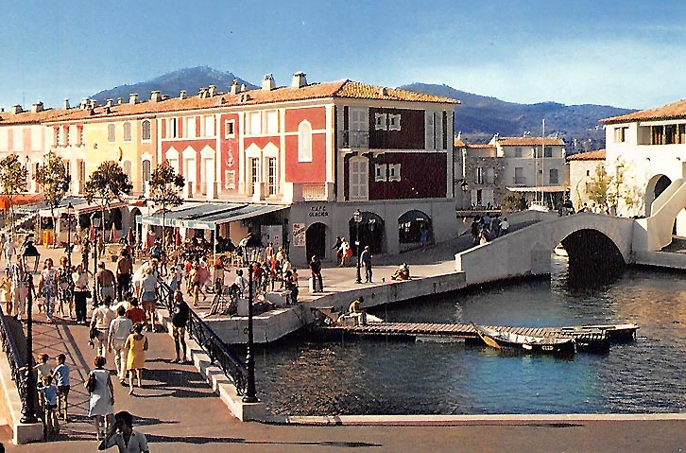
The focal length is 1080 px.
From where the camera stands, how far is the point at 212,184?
36.3 metres

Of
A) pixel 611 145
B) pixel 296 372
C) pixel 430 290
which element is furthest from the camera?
pixel 611 145

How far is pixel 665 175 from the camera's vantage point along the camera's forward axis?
42659mm

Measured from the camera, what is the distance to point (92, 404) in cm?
1120

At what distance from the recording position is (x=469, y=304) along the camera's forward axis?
29392mm

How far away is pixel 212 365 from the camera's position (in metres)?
14.6

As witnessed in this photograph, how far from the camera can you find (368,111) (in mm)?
33581

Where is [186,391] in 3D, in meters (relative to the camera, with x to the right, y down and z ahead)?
(-1.97, 2.07, 13.54)

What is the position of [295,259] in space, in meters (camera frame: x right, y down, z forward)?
(-1.39, 0.97, 31.51)

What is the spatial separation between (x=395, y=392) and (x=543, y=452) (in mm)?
8022

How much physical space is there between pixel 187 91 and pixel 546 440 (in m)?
28.8

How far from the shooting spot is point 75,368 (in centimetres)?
1453

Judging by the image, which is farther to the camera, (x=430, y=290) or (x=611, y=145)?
(x=611, y=145)

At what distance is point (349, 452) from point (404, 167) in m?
24.0

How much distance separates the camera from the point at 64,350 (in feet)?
52.5

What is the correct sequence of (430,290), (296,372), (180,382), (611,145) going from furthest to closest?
(611,145), (430,290), (296,372), (180,382)

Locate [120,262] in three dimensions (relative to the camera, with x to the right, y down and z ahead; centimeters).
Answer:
(-418, 67, 2023)

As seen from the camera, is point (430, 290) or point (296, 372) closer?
point (296, 372)

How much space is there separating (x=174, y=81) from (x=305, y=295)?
868 centimetres

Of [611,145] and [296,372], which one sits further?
[611,145]

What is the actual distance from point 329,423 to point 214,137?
1010 inches

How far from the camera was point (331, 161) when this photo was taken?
32.8 m

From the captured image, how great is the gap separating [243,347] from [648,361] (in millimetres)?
8189
